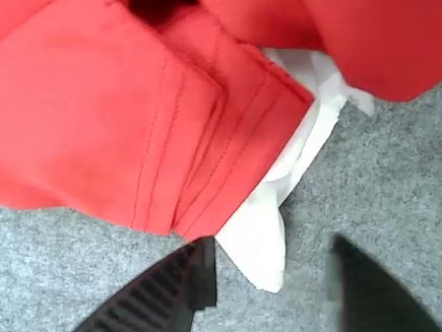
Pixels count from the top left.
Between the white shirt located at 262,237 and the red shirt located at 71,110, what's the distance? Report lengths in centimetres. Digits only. 9.5
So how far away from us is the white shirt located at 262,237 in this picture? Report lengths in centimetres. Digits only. 19.8
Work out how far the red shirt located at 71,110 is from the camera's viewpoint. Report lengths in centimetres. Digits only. 15.3
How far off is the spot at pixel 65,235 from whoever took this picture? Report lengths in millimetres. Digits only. 237
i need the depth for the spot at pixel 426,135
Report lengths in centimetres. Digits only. 20.4
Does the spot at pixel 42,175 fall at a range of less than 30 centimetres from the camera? Yes
